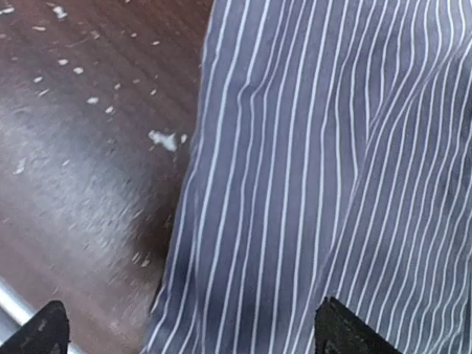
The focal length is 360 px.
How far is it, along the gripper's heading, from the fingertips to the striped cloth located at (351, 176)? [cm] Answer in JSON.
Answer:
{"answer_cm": 5.7}
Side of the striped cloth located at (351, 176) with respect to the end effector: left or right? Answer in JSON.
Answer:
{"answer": "right"}
